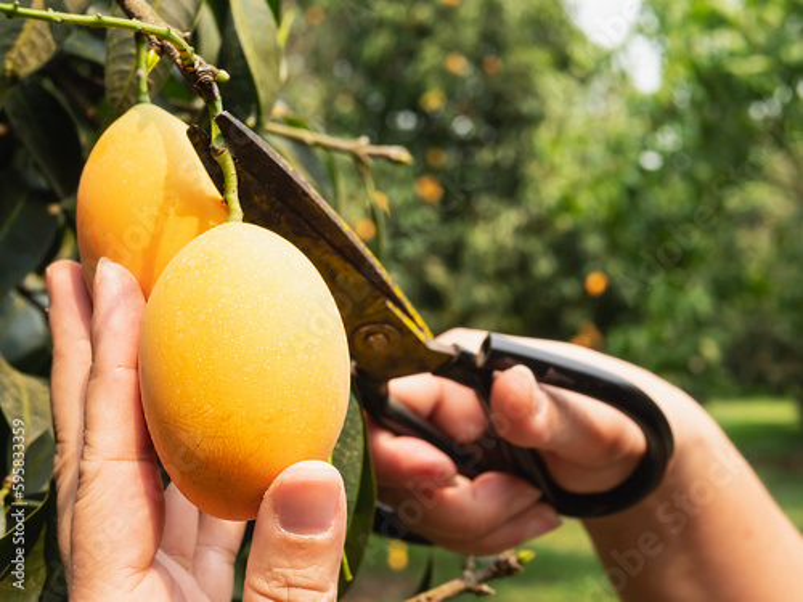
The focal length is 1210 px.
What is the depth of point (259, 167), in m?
0.295
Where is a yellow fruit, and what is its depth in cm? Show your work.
Location: (240, 368)
Edges: (233, 519), (249, 227)
Span in pixels = sqrt((249 - 233)**2 + (519 - 227)**2) = 292 px
Real span ~ 6.5 cm
Distance from the camera = focal length * real span / span in pixels = 1210 * 6.5 / 292 = 26.9 cm
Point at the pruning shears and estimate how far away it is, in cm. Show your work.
Location: (411, 339)
Edges: (190, 137), (633, 503)
Span in pixels = sqrt((633 - 190)**2 + (503 - 137)**2) = 575 px
Real span ~ 16.5 cm
Distance from the camera = focal length * real span / span in pixels = 1210 * 16.5 / 575 = 34.7 cm
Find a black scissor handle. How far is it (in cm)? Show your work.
Location: (527, 456)
Edges: (357, 382), (668, 453)
Span in pixels = sqrt((668 - 357)**2 + (453 - 382)**2) = 319 px
Real span ~ 10.5 cm
Distance from the camera = focal length * real span / span in pixels = 1210 * 10.5 / 319 = 39.8 cm
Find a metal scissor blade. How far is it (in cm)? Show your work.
Location: (331, 254)
Edges: (219, 116), (424, 370)
Span in pixels = sqrt((424 - 219)**2 + (370 - 116)**2) = 326 px
Real span ~ 8.6 cm
Distance from the camera = focal length * real span / span in pixels = 1210 * 8.6 / 326 = 31.9 cm
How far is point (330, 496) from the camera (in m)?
0.264
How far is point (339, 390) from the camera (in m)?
0.279
